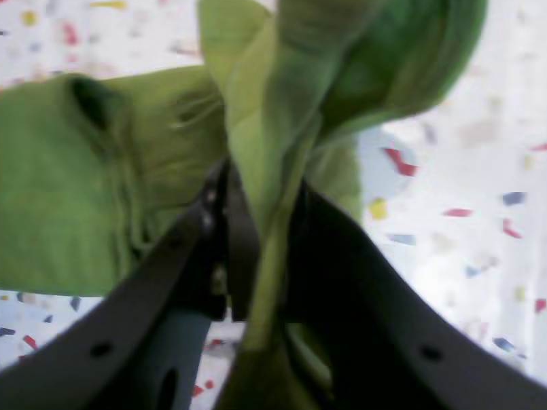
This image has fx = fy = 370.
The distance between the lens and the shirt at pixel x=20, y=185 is 233mm.
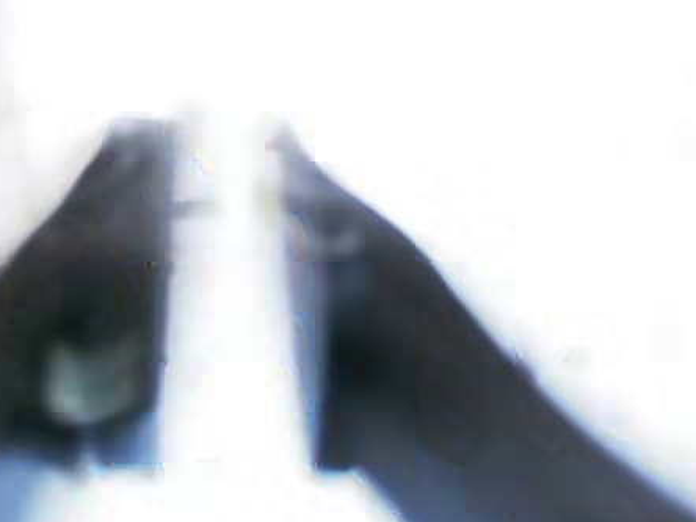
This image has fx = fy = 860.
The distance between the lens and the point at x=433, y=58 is 236mm.
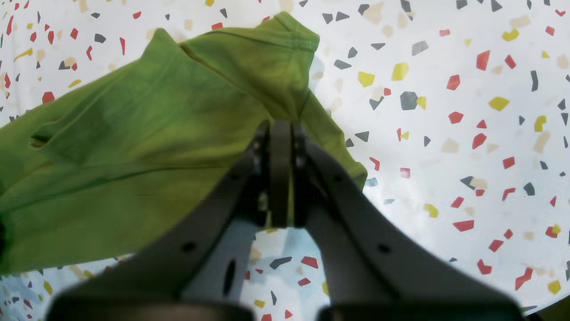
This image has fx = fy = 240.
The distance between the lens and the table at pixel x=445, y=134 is 182mm.
